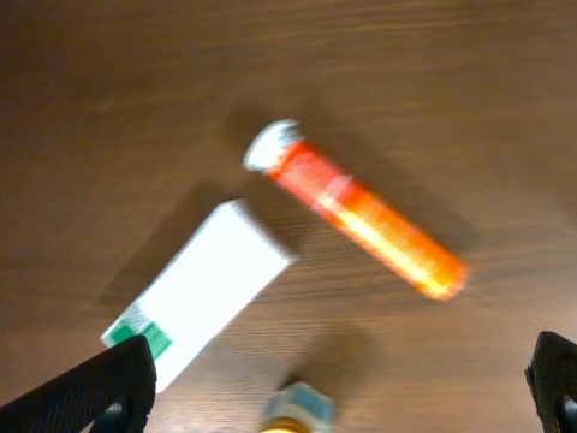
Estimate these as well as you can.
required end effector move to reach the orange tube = Left 3.7 centimetres, up 0.4 centimetres and forward 14.8 centimetres
